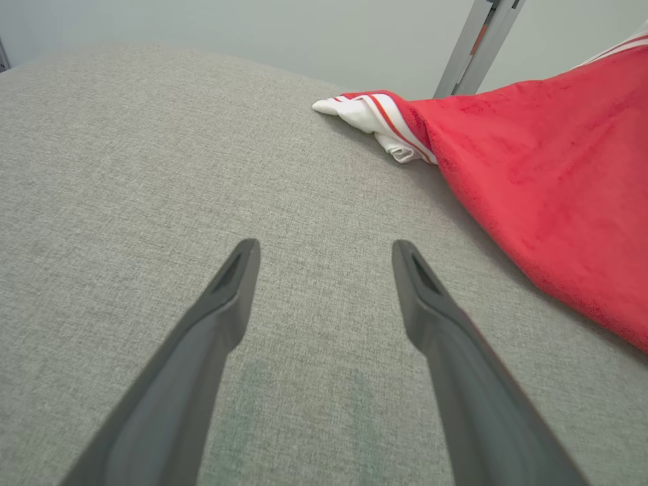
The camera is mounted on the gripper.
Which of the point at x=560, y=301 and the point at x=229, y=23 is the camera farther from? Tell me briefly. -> Farther: the point at x=229, y=23
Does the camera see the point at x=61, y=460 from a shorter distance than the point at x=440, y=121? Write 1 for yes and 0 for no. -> 1
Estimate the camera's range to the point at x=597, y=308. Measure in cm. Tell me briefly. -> Depth: 18.5 centimeters.
